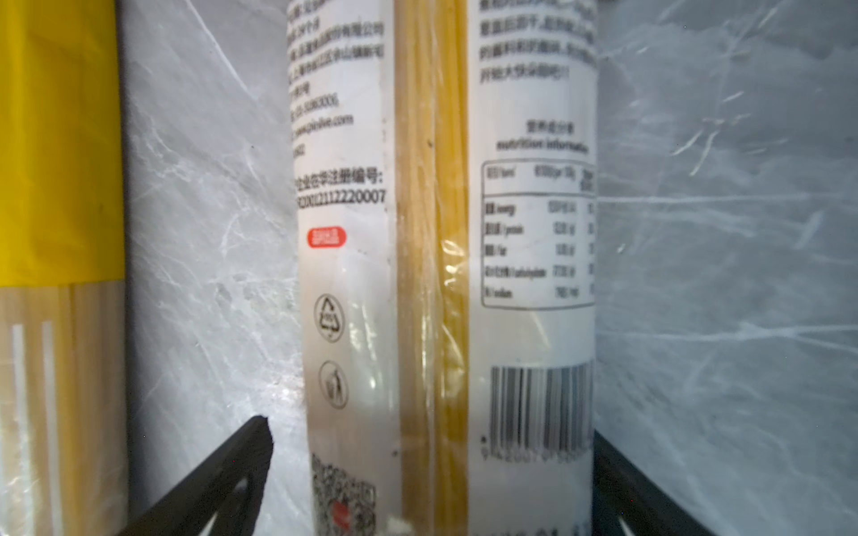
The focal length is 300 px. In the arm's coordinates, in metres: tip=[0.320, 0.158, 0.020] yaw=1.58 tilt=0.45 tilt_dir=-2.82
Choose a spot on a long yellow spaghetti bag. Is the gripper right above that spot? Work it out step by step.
Long yellow spaghetti bag: at (442, 95)
Spot straight below the gripper: (425, 417)
Gap right in the picture: about 0.009 m
Gap up in the picture: about 0.085 m
Picture right, in the arm's axes = (cos(yaw), sin(yaw)) = (cos(1.58), sin(1.58)) = (-0.009, 1.000)
Picture up, in the arm's axes = (-sin(yaw), cos(yaw)) = (-1.000, -0.009)
Move = gap right * picture right + gap up * picture up = 0.009 * (-0.009, 1.000) + 0.085 * (-1.000, -0.009) = (-0.085, 0.008) m
Goal = tip + move = (0.320, 0.158) + (-0.085, 0.008) = (0.235, 0.166) m
Distance to move = sqrt((-0.085)^2 + 0.008^2) = 0.085 m
Lined up (within 0.02 m)? 0.085 >= 0.02, so no
